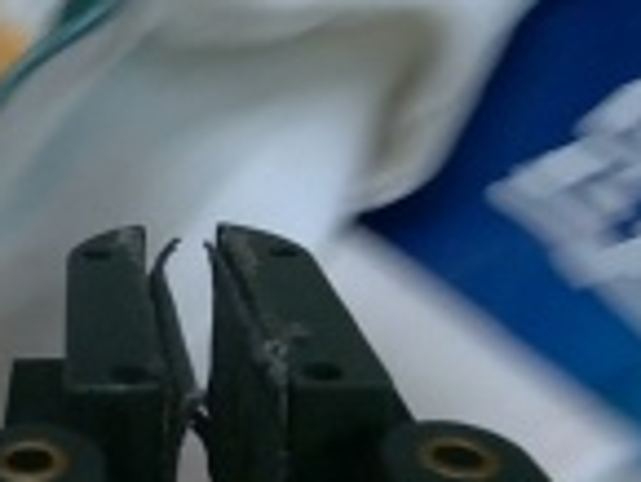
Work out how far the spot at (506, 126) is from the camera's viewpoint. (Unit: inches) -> About 6.6 inches.
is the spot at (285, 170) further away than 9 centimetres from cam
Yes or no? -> Yes.
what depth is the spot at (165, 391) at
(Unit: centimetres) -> About 7.7 centimetres.
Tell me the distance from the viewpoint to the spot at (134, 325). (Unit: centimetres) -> About 8.5 centimetres.
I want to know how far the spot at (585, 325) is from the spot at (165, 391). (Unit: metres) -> About 0.089 metres.
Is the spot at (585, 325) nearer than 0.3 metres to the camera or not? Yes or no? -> Yes.
